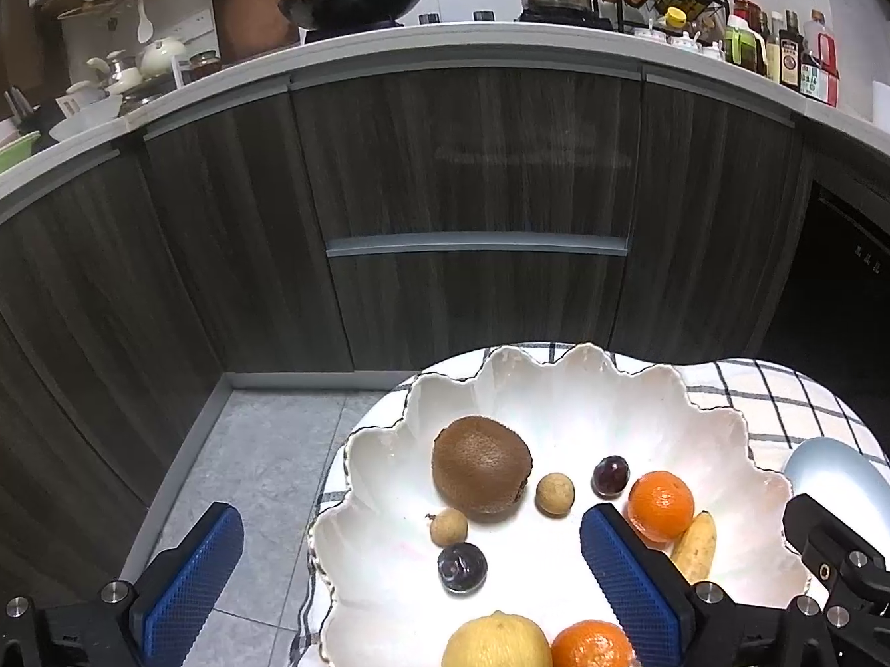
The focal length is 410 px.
If the kiwi near (481, 465) were perfectly sharp in this shot, would any blur on the lemon near (495, 660) come from it being in front of the focus or behind the focus?
in front of the focus
If you wanted to hide one of these under the other, which would go underneath, the dark purple fruit near (462, 564) or the kiwi near (481, 465)?
the dark purple fruit
Which would be easier to squeeze onto a nearly full shelf, the dark purple fruit near (462, 564) or the kiwi near (481, 465)?
the dark purple fruit
